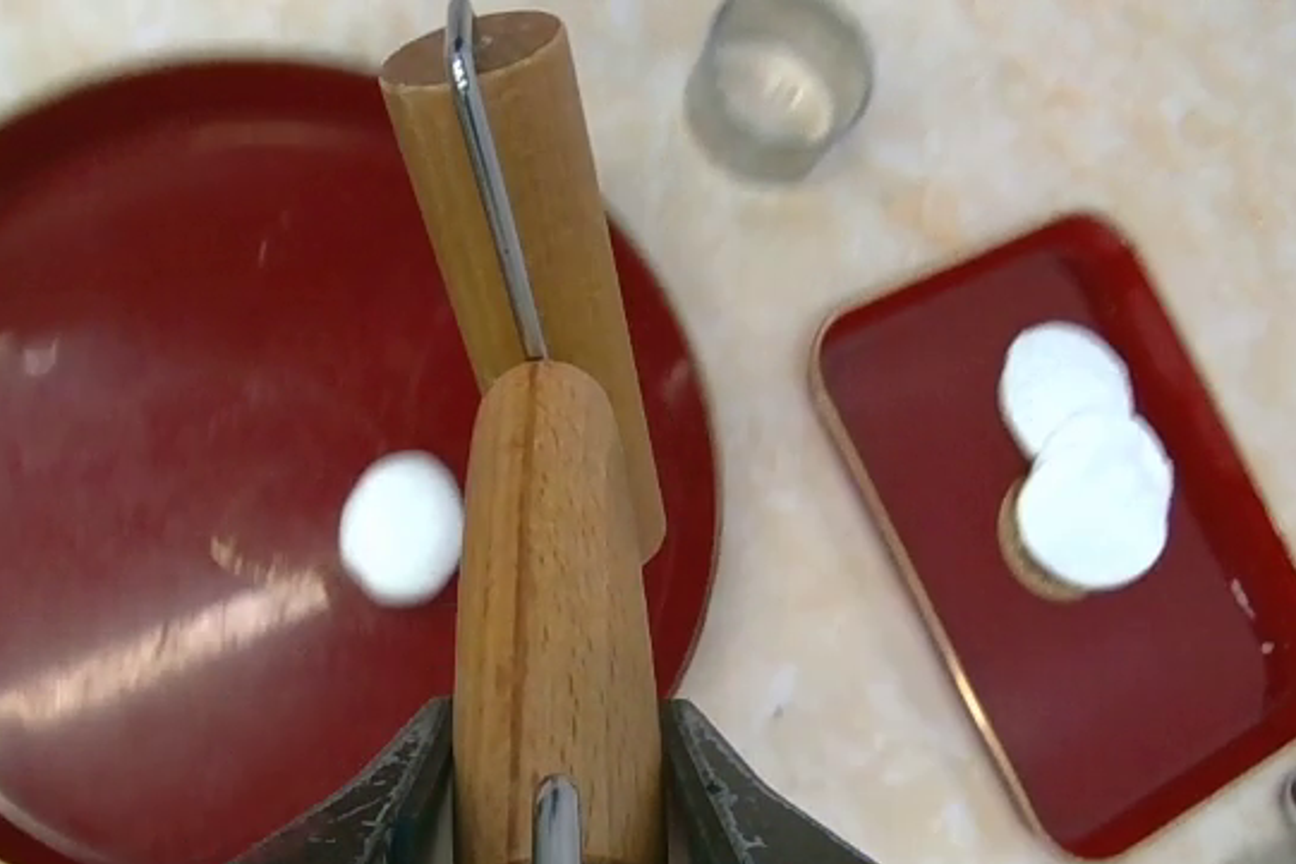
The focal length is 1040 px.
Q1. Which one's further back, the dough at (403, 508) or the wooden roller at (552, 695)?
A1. the dough

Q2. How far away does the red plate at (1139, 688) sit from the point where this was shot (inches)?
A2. around 16.8 inches

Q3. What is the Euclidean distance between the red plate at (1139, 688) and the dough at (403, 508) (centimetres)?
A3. around 30.9 centimetres

